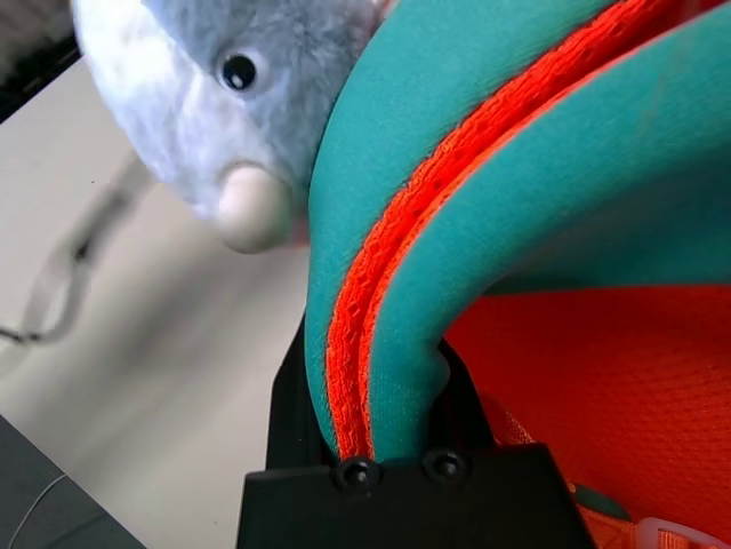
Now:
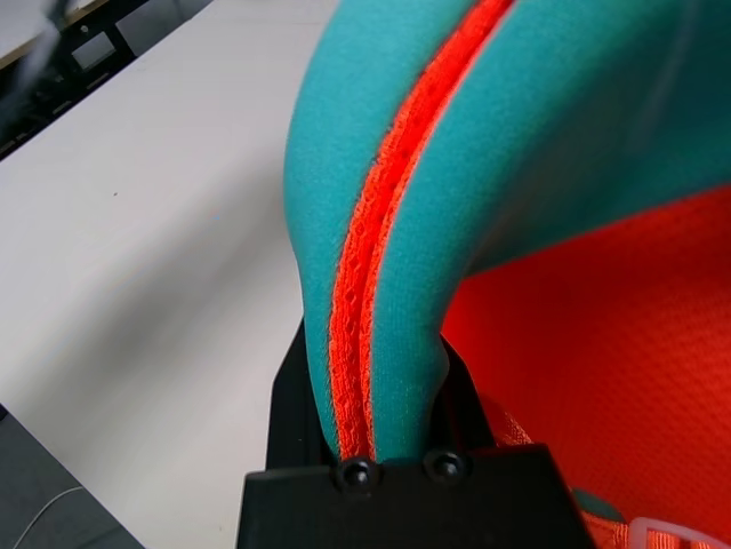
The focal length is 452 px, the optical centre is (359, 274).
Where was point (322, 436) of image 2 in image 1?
on the gripper
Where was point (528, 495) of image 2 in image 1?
on the gripper
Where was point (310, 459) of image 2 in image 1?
on the gripper
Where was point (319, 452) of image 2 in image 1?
on the gripper
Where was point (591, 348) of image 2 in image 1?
[598, 373]
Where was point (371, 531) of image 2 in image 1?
on the gripper
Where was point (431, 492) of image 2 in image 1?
on the gripper
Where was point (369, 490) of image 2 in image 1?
on the gripper
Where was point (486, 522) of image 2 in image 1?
on the gripper
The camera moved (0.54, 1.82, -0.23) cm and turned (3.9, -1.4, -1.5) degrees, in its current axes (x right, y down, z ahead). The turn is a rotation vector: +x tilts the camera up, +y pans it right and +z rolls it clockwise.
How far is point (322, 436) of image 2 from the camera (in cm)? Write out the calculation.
In image 1: it moves with the camera, so can't triangulate
Depth ≈ 7.7 cm
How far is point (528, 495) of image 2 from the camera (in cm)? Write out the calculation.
In image 1: it moves with the camera, so can't triangulate
Depth ≈ 6.3 cm
